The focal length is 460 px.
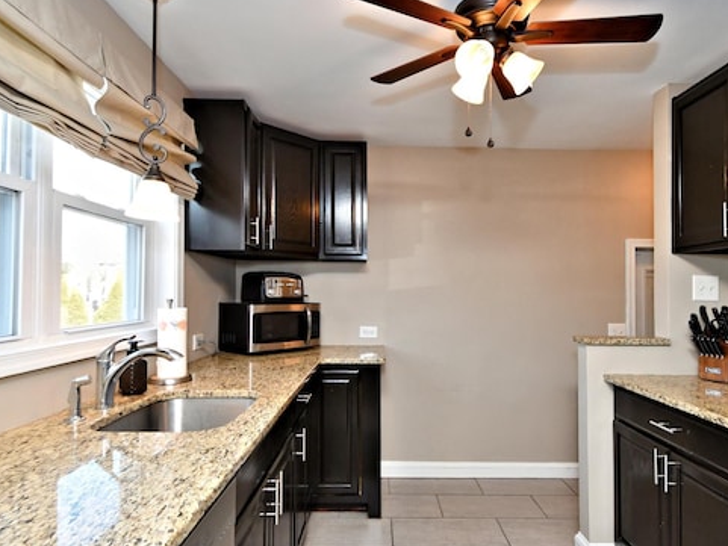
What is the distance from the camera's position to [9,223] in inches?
60.1

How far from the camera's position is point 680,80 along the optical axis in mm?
2259

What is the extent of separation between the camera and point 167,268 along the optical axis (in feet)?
8.18

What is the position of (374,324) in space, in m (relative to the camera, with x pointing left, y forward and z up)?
(-0.09, 3.46, -0.39)

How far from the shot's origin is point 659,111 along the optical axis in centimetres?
238

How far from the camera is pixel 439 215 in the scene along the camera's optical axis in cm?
347

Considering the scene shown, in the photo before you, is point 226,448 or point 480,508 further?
point 480,508

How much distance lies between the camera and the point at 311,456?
105 inches

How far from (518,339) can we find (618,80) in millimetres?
1842

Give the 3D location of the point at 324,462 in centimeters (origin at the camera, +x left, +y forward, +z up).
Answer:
(23, 280, -116)

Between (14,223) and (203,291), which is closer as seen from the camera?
(14,223)

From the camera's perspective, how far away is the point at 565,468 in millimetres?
3260

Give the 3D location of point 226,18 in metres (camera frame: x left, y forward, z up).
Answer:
(0.55, 1.91, 1.02)

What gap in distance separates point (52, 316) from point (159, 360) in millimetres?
556

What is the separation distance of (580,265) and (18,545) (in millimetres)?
3438

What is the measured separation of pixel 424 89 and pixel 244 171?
1096mm

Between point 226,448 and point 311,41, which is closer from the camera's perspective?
point 226,448

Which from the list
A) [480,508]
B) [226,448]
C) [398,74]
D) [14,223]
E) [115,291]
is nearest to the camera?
[226,448]

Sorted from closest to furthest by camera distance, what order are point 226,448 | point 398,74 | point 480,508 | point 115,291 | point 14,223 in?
point 226,448, point 14,223, point 398,74, point 115,291, point 480,508

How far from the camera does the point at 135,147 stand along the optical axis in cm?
192

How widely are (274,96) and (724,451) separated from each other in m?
2.63

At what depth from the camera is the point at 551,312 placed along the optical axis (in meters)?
3.35

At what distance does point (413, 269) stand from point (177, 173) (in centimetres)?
180
